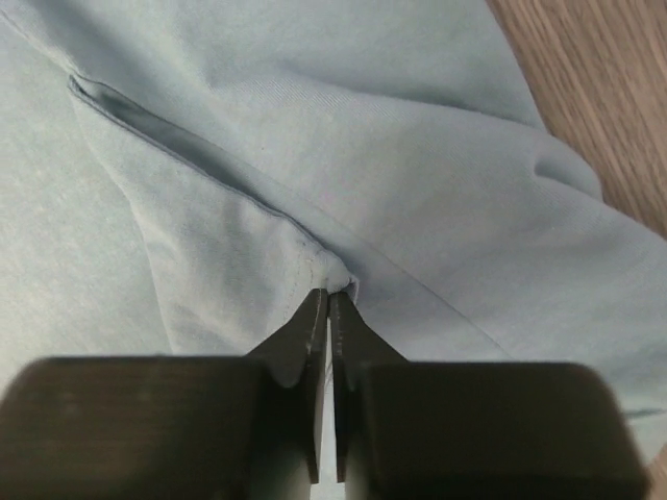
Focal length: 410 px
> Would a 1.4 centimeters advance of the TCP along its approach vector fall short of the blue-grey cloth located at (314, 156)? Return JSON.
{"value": true}
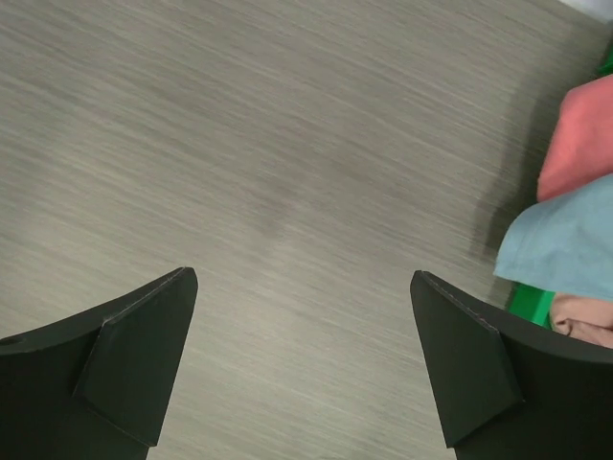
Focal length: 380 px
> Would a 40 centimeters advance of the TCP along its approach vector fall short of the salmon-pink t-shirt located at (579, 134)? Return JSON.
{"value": false}
